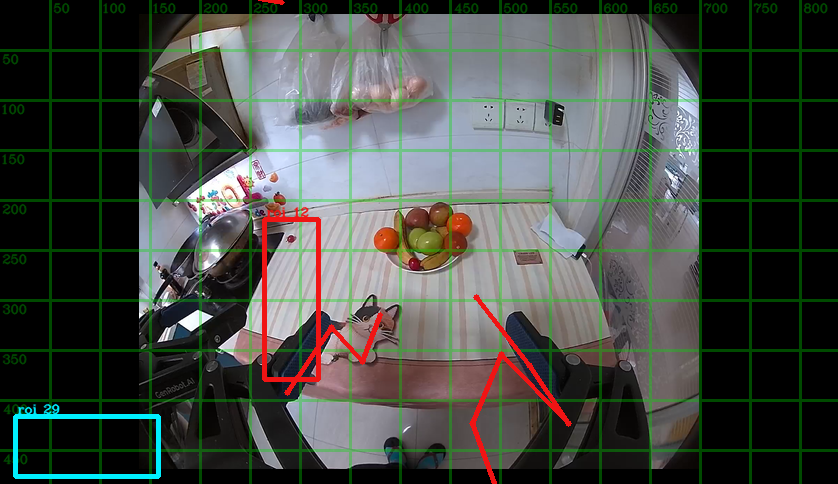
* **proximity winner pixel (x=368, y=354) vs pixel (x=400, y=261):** pixel (x=368, y=354)
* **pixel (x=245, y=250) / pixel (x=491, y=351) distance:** 77.8 cm
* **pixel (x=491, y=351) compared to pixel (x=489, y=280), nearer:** pixel (x=491, y=351)
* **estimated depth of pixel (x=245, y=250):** 55.9 cm
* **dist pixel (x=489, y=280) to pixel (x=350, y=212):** 53.5 cm
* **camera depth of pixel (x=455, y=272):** 53.2 cm
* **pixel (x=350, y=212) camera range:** 75.7 cm
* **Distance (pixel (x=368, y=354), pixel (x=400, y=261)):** 24.2 cm
